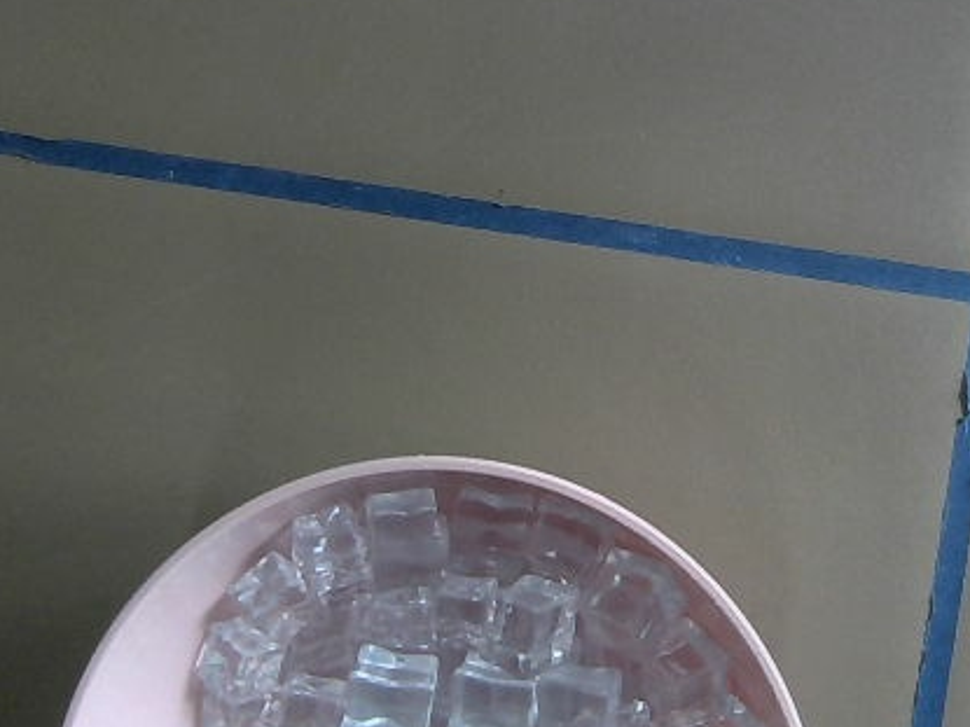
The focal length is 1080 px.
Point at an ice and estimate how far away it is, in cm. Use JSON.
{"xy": [576, 697], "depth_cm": 31.7}
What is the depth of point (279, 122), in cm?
38.1
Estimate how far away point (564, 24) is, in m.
0.38
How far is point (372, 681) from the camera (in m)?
0.32
